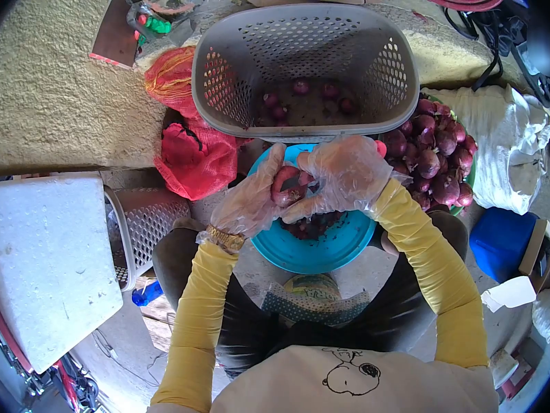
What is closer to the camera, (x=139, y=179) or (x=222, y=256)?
(x=222, y=256)

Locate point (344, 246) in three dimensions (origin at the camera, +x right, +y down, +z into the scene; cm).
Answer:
(21.4, 12.4, 62.5)

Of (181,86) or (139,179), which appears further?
(139,179)

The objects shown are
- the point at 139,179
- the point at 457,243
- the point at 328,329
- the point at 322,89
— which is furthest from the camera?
the point at 139,179

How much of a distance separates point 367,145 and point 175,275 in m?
0.322

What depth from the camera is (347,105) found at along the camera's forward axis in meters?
0.634

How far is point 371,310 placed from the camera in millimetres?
356

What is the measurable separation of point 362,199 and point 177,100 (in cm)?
50.5

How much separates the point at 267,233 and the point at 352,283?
41.2 cm

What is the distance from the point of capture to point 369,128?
1.068 ft

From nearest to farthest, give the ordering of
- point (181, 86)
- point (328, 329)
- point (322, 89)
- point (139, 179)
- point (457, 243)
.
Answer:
1. point (457, 243)
2. point (328, 329)
3. point (181, 86)
4. point (322, 89)
5. point (139, 179)

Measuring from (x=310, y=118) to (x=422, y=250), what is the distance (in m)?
0.617

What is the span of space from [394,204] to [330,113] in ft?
1.881

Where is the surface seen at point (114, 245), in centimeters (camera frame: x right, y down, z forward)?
(-70.5, 17.4, 73.0)

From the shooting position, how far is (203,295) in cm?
26.3

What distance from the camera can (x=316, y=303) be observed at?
1.394ft

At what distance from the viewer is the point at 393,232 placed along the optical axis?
0.782 feet

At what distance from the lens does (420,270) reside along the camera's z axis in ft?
0.749

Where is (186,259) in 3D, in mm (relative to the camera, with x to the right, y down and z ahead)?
(-128, 76, 281)

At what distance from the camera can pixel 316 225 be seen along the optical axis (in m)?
0.760

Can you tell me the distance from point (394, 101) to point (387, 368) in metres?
0.503

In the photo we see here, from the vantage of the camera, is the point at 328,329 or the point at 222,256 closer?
the point at 222,256

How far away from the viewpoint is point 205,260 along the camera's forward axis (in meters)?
0.262
